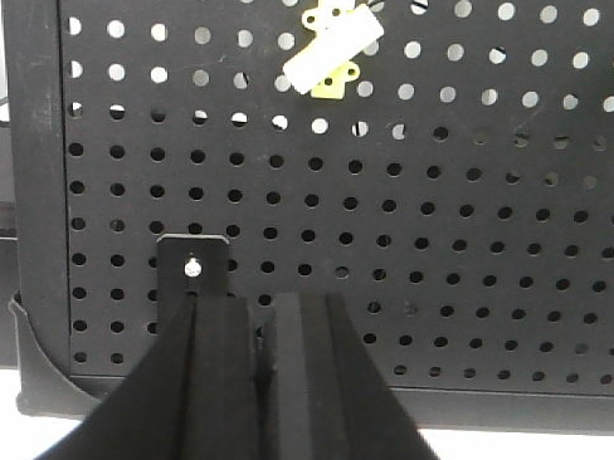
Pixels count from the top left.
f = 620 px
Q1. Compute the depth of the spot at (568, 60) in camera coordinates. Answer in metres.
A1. 0.241 m

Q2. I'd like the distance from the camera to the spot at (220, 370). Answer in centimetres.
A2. 8.9 cm

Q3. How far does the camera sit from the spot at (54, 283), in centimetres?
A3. 25.8 cm

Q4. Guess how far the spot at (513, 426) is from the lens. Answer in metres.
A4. 0.309 m

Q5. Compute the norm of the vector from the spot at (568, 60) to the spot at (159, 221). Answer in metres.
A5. 0.172 m

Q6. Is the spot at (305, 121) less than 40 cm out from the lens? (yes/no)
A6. Yes

